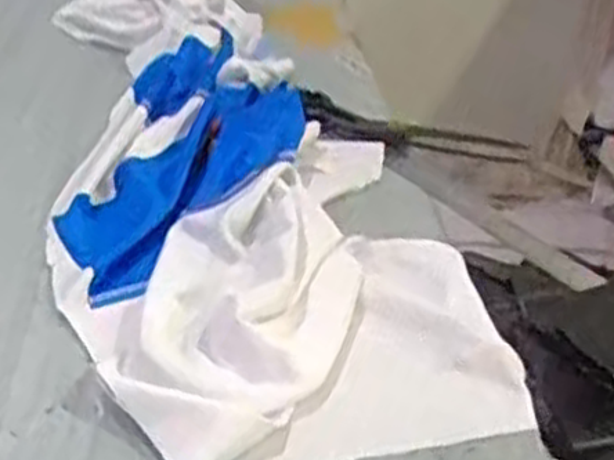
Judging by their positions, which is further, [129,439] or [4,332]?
[4,332]

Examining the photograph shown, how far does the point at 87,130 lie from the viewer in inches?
31.32

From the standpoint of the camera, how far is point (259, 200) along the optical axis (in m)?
0.68

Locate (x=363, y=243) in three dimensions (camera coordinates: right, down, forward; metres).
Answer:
(0.038, 0.009, 0.656)

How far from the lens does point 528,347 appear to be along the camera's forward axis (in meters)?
1.02

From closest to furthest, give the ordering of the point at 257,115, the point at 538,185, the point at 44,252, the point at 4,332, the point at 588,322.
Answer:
the point at 4,332 < the point at 44,252 < the point at 257,115 < the point at 588,322 < the point at 538,185

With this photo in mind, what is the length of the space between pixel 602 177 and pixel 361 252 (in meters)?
1.54

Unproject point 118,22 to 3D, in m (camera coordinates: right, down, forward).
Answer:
(-0.201, -0.222, 1.066)

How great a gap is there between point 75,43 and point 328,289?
53.7cm

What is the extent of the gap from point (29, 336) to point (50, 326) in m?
0.01

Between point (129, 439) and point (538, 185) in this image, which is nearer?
point (129, 439)

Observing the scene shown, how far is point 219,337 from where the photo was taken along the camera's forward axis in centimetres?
53.5

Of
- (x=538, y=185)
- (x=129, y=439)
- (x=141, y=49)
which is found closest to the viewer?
(x=129, y=439)

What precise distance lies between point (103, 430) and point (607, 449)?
67.6cm

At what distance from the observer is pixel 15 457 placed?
46.6cm

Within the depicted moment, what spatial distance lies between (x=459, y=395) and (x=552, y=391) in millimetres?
484

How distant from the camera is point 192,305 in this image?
0.58 m

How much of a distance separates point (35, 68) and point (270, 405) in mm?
546

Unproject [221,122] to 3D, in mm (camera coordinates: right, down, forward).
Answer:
(-69, -87, 801)

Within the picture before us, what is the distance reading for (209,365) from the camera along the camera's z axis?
53.2 cm

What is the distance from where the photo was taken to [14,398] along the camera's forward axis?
1.666ft

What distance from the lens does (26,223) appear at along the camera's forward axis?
2.171 ft

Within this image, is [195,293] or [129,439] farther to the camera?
[195,293]
